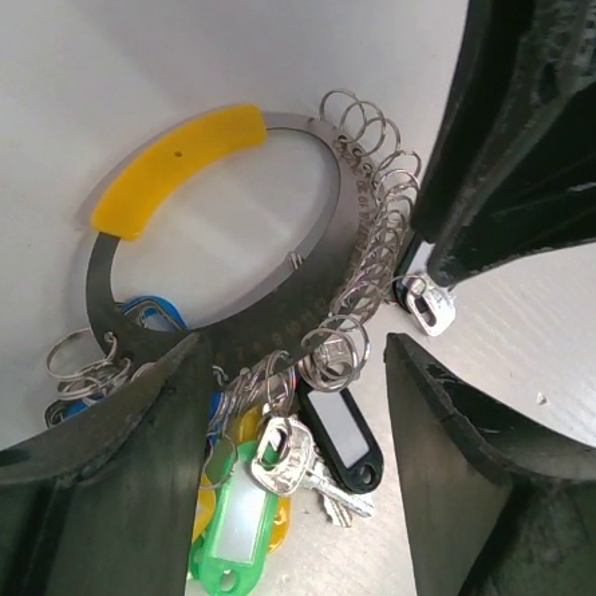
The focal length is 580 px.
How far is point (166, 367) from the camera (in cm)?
11.6
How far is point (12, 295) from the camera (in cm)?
18.3
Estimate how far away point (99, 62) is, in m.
0.215
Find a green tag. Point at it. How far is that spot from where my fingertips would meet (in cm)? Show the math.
Where the fingertips would meet: pixel (297, 346), depth ≈ 14.9 cm
Green tag: pixel (228, 561), depth ≈ 18.0 cm
Ahead = object depth - fingertip depth = 18.0 - 14.9 = 3.1 cm
Right of the fingertips ≈ -2.2 cm
Down from the fingertips ≈ 7.1 cm
Total distance = √(ahead² + right² + down²) = √(3.1² + (-2.2)² + 7.1²) = 8.1 cm
